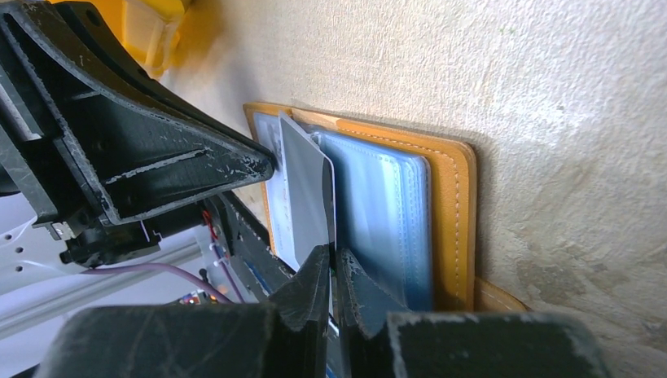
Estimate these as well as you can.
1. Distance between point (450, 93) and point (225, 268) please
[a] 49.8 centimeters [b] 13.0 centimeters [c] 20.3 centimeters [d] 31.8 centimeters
[a]
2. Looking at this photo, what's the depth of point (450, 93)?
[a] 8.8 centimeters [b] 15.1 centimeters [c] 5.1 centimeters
[a]
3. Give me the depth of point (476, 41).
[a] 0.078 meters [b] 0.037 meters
[a]
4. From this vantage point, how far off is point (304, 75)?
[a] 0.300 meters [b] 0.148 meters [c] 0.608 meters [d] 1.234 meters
[b]
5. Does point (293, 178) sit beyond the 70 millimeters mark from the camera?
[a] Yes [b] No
[a]
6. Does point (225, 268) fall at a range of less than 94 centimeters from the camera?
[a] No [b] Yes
[b]
